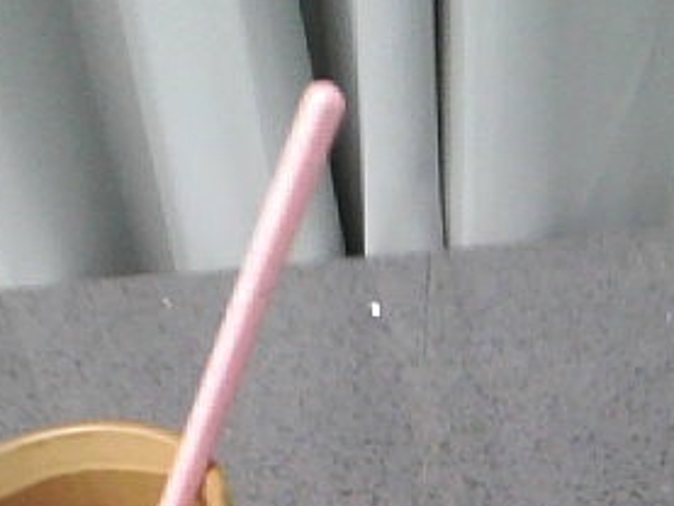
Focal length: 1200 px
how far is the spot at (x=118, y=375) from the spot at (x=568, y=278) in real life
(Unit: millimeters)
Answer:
Somewhere around 212 mm.
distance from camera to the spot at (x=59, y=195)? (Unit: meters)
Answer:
Approximately 0.624 m.
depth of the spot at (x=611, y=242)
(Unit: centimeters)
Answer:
Somewhere near 57.8 cm.
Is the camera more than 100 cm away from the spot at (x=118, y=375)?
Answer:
no
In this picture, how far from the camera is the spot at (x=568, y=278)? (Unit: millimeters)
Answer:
Estimated at 556 mm.
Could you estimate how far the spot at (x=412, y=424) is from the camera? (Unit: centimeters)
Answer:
Depth: 48.1 cm.
